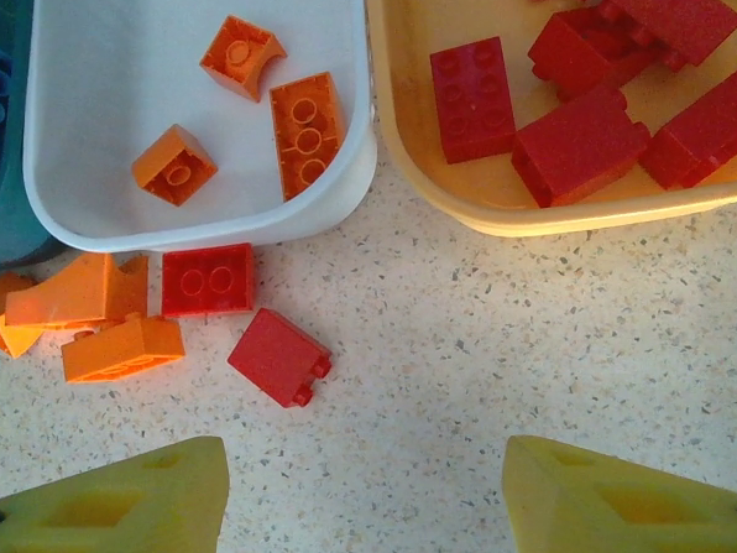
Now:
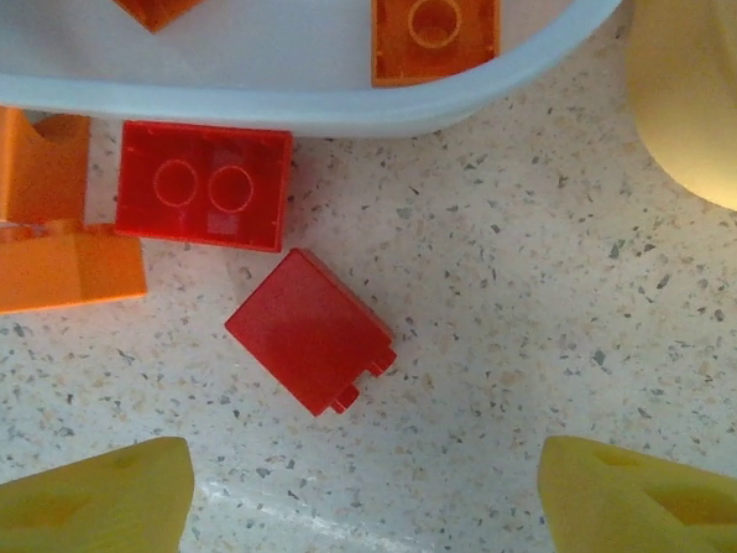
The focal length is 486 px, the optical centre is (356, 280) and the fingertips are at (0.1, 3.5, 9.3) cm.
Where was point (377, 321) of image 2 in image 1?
[320, 346]
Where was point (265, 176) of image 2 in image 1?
[238, 269]
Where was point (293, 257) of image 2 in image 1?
[261, 313]
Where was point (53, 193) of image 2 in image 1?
[130, 302]
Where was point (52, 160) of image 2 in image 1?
[128, 283]
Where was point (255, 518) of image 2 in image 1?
[263, 497]
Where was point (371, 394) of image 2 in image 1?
[324, 395]
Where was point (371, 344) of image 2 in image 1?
[311, 356]
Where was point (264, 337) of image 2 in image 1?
[250, 363]
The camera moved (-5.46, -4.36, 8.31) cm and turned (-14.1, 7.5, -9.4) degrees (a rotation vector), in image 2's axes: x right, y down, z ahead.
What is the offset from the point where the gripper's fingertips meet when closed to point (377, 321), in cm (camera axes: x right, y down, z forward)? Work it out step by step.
Match in image 1: (320, 346)
Lens distortion: small
With the camera's turn undone = (320, 346) rotated by (14.1, -7.5, 9.4) degrees = (254, 214)
Disparity in x = 254 - 377 = -123 px
Pixels from centre = 254 - 356 = -102 px
Depth = (focal length * move right - pixels from centre * move ahead) / disparity = (486 * (-5.46) - (-102) * 8.31) / (-123) = (-2653.56 - (-847.62)) / (-123) = -1805.94 / (-123) = 14.7 cm
Right of the camera = (x - centre x) * depth / focal length = (377 - 356) * 14.7 / 486 = 0.6 cm
Down from the camera = (y - centre y) * depth / focal length = (321 - 280) * 14.7 / 486 = 1.2 cm
From the fingertips = (right, down, depth) - fingertips = (0.6, 1.2, 14.7) - (0.1, 3.5, 9.3) = (0.5, -2.3, 5.4) cm
Is that point where the fingertips would close? no
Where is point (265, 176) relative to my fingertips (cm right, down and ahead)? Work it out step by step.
Match in image 1: (238, 269)
Lens distortion: small
With the camera's turn undone = (238, 269) rotated by (14.1, -7.5, 9.4) degrees = (175, 117)
Disparity in x = 175 - 265 = -90 px
Pixels from centre = 175 - 356 = -181 px
Depth = (focal length * move right - pixels from centre * move ahead) / disparity = (486 * (-5.46) - (-181) * 8.31) / (-90) = (-2653.56 - (-1504.11)) / (-90) = -1149.45 / (-90) = 12.8 cm
Right of the camera = (x - centre x) * depth / focal length = (265 - 356) * 12.8 / 486 = -2.4 cm
Down from the camera = (y - centre y) * depth / focal length = (176 - 280) * 12.8 / 486 = -2.7 cm
From the fingertips = (right, down, depth) - fingertips = (-2.4, -2.7, 12.8) - (0.1, 3.5, 9.3) = (-2.5, -6.2, 3.5) cm
Is that point where the fingertips would close? no
